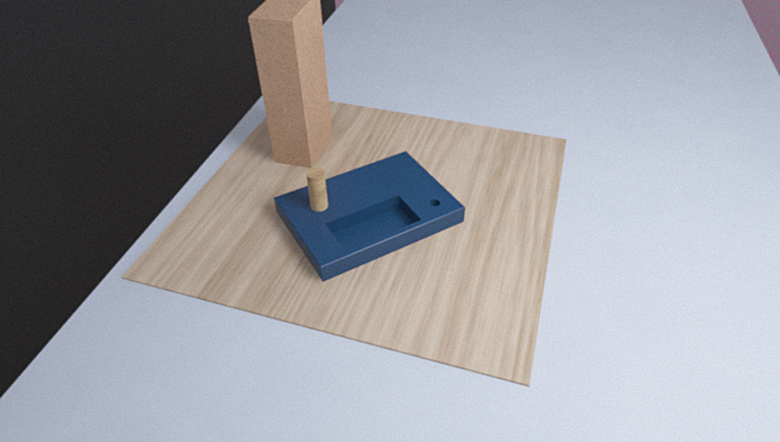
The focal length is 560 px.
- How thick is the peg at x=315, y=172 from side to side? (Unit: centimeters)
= 1.4
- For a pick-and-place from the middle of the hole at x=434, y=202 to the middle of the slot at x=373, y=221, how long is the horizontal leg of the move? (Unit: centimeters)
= 5.6
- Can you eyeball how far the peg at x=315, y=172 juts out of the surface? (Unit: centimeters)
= 3.4
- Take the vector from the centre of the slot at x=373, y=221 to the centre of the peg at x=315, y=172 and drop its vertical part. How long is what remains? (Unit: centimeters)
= 5.0
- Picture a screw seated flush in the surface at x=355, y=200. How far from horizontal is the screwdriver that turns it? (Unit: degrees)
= 90
